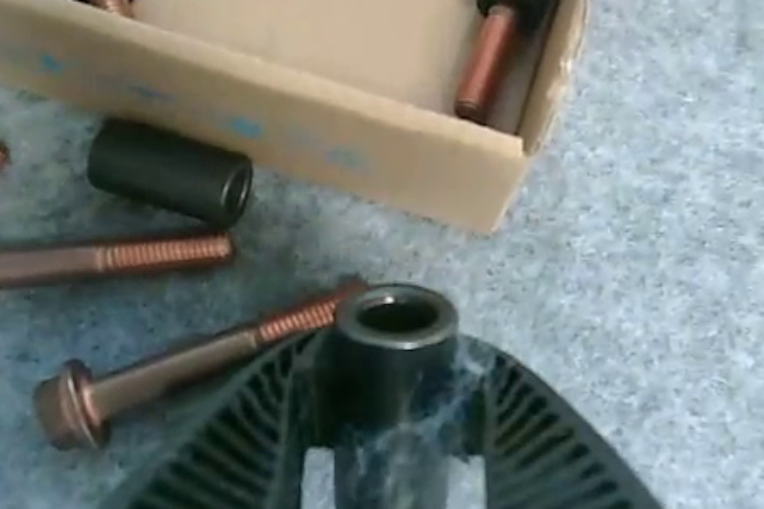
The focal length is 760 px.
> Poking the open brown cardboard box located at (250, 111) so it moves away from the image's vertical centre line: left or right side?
right
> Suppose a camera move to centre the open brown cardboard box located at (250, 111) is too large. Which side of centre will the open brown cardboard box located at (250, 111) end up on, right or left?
right
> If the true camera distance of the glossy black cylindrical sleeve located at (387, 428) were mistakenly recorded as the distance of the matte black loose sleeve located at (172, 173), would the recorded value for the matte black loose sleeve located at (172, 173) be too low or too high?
too low
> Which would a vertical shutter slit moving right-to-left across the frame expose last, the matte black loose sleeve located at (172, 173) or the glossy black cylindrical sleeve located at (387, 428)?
the matte black loose sleeve
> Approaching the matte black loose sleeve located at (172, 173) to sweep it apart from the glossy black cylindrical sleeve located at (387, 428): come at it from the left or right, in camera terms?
right
